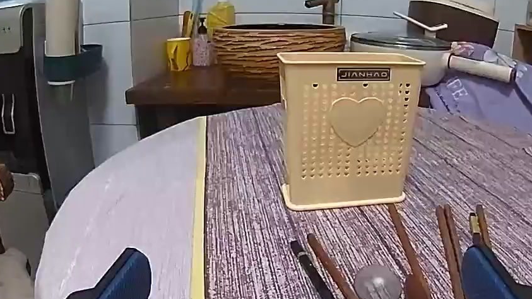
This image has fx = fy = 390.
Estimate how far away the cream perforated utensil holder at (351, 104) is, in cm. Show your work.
Physical size ~ 13.1 cm
Edges: (285, 131), (413, 129)
Size in pixels = sqrt((413 - 285)**2 + (131 - 129)**2) = 128 px
Depth = focal length * physical size / size in pixels = 390 * 13.1 / 128 = 39.9 cm
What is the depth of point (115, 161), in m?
0.490
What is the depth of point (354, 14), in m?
1.323
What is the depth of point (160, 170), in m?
0.471
